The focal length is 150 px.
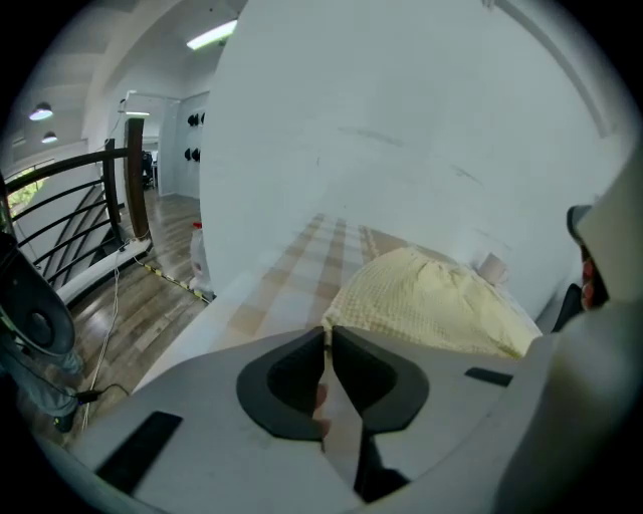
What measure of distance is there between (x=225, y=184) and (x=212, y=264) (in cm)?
45.3

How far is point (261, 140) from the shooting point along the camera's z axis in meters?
0.419

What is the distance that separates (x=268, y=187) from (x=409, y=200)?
474mm

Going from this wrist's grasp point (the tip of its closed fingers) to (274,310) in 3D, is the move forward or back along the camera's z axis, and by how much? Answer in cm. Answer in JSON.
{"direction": "forward", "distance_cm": 3.8}

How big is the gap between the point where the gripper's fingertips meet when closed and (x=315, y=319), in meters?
0.047

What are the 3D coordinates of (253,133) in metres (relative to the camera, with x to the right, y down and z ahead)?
(-0.242, -0.424, 0.410)

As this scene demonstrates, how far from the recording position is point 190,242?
146.7 centimetres

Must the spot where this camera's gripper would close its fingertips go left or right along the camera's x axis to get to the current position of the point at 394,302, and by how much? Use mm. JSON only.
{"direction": "right", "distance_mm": 91}

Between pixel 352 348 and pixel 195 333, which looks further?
pixel 195 333

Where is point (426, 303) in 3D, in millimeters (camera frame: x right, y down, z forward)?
(166, 78, 212)

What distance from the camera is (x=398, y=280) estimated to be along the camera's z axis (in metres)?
0.248

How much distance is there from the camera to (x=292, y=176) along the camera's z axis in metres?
0.461

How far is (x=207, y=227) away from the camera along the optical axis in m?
0.620

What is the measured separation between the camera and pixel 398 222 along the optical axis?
0.463 metres

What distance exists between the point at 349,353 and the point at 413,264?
30.8cm

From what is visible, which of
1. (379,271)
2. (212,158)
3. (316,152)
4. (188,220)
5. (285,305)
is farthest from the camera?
(188,220)

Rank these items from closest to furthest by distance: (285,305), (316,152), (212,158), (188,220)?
(285,305)
(316,152)
(212,158)
(188,220)

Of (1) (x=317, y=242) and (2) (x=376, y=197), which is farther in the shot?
(2) (x=376, y=197)

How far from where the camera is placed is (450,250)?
1.511ft

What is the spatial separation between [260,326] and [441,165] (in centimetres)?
58.9

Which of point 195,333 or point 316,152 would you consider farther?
point 316,152

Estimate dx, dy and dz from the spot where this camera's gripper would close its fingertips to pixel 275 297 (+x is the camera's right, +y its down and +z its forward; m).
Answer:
(-0.063, -0.005, 0.054)

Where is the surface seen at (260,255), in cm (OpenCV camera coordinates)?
(-27.3, 0.0, 62.5)

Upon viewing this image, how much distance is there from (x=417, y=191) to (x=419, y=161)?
93 mm

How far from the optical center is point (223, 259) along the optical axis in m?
0.686

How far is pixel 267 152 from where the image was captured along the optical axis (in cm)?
43.6

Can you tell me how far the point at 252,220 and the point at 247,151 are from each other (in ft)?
0.856
